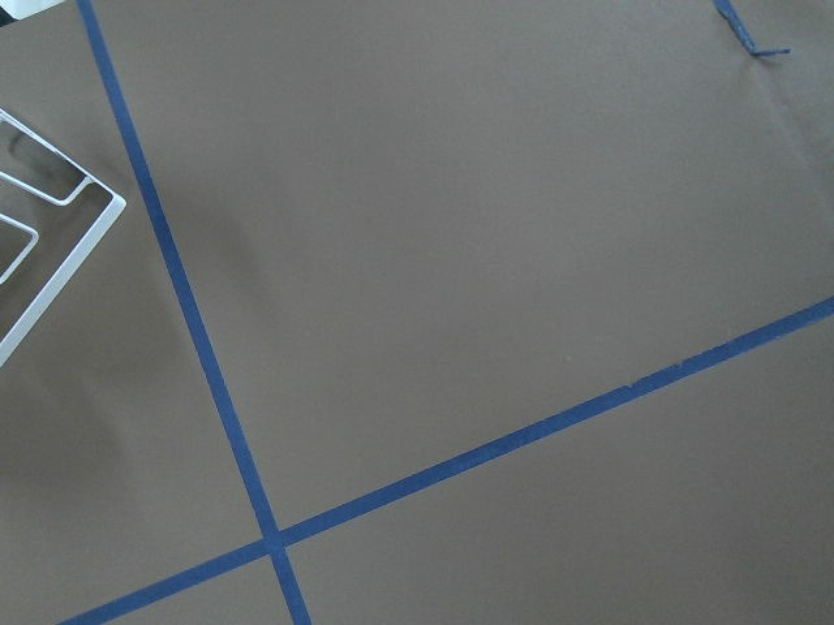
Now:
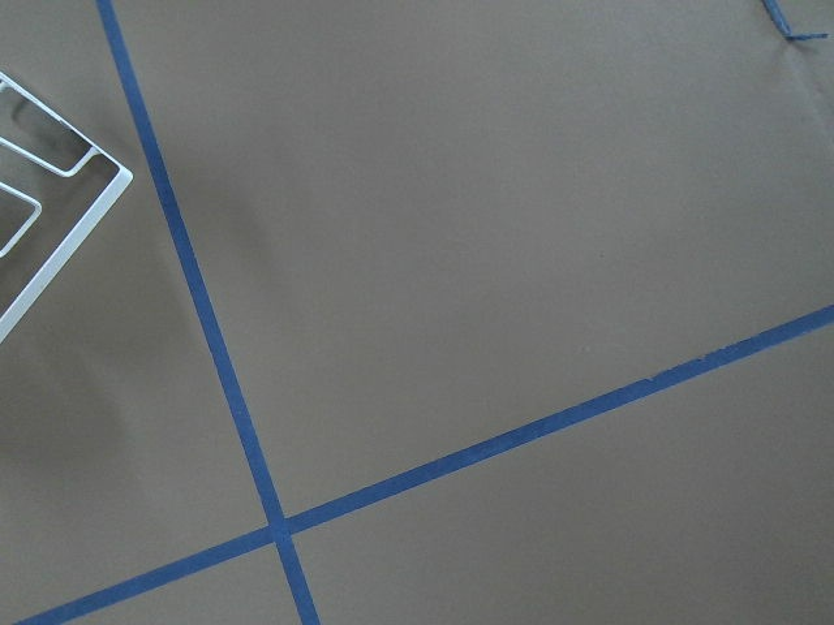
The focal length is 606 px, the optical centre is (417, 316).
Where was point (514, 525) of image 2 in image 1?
[501, 531]
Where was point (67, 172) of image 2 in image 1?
[62, 201]
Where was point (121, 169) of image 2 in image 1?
[115, 197]
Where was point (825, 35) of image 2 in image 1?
[788, 51]
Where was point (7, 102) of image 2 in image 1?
[3, 135]
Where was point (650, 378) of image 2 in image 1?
[630, 385]
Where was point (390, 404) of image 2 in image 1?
[378, 417]
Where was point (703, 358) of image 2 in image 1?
[680, 365]
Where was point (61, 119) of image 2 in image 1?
[56, 150]
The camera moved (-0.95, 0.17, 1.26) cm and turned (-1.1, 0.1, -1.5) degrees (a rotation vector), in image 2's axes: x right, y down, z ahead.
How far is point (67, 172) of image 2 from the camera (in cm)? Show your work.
Same point in image 1: (62, 201)
Lens distortion: small
Corrected for the turn = (62, 201) rotated by (1.1, -0.1, 1.5) degrees = (62, 179)
Shift in y = 179 - 172 = 7 px, too small to triangulate
Estimated depth ≈ 37.4 cm
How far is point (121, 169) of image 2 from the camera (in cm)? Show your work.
Same point in image 1: (115, 197)
Lens distortion: small
Corrected for the turn = (115, 197) rotated by (1.1, -0.1, 1.5) degrees = (116, 177)
Shift in y = 177 - 169 = 8 px, too small to triangulate
Estimated depth ≈ 37.6 cm
